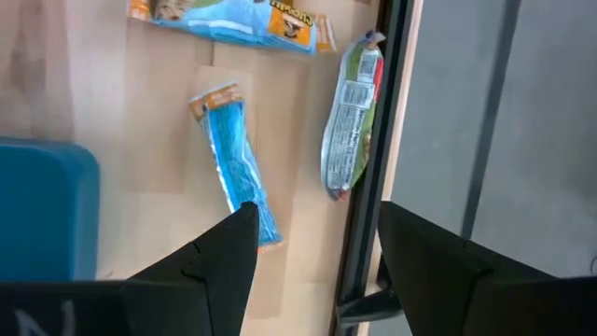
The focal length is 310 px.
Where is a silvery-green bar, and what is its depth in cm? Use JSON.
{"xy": [352, 118], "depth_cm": 24.0}
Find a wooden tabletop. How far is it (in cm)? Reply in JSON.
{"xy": [140, 111], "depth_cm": 21.9}
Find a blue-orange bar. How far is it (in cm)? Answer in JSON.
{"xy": [233, 21], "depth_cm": 20.0}
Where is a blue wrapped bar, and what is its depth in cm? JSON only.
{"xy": [236, 160], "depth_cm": 21.3}
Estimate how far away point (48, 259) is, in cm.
15.6
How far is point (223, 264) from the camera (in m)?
0.068
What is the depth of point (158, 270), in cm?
6.2
